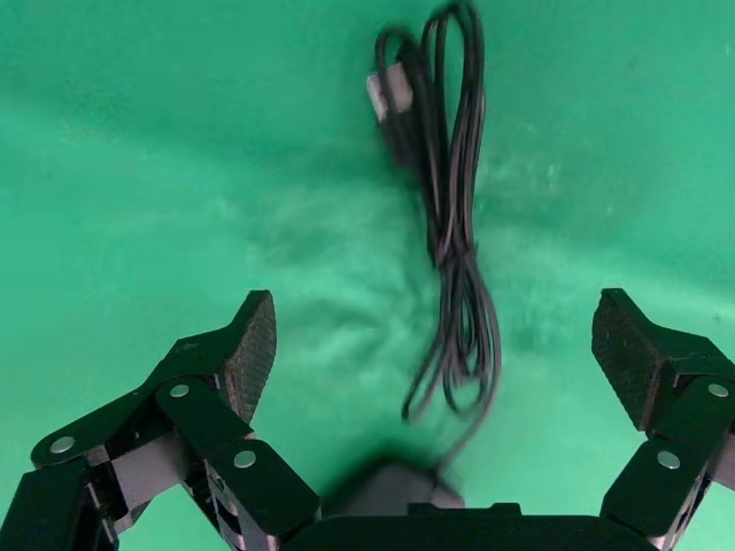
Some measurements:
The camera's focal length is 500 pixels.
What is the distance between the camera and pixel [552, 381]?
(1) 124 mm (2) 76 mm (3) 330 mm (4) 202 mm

4

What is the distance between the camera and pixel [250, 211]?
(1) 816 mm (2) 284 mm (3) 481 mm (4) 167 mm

4

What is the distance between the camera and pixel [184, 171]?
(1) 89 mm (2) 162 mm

2

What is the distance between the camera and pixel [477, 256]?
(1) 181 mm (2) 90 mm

1

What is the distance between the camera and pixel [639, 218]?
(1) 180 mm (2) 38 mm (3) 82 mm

1

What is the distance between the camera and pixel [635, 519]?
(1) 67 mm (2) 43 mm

1

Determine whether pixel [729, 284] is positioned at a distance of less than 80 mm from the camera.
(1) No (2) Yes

1

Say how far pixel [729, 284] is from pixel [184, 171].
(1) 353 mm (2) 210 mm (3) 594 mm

2

